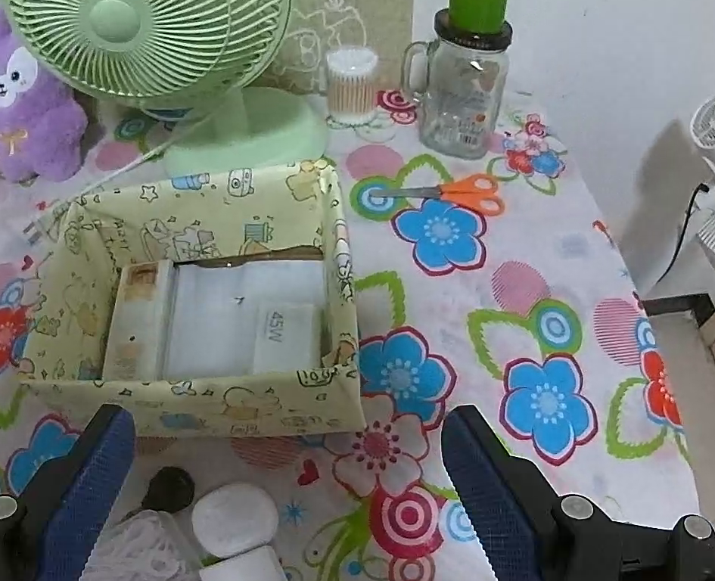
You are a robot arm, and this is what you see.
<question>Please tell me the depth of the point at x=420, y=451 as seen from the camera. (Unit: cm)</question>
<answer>29.7</answer>
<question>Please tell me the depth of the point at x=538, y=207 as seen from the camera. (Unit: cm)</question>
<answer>42.4</answer>
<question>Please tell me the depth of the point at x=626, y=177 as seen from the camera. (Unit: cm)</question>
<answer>70.9</answer>
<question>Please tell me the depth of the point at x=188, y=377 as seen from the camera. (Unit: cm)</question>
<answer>31.5</answer>
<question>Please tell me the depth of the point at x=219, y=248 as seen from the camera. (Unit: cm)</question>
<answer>34.5</answer>
